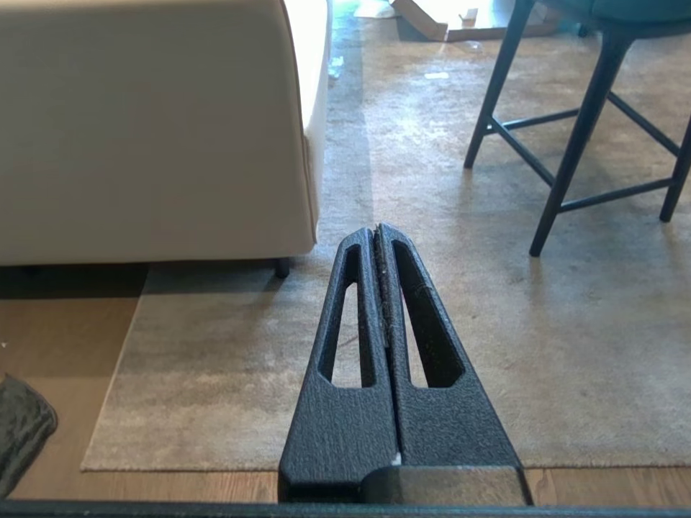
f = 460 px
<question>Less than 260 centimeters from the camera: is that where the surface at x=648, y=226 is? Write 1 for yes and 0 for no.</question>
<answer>1</answer>
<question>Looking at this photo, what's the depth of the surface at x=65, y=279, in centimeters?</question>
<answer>116.2 centimeters or so.</answer>
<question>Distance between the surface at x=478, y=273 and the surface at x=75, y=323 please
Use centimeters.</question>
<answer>That's roughly 96.1 centimeters.</answer>
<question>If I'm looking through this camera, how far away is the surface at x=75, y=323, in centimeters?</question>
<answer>Close to 106.9 centimeters.</answer>
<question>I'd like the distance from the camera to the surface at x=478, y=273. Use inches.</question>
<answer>43.8 inches or so.</answer>
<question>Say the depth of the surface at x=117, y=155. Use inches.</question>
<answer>Looks like 30.7 inches.</answer>
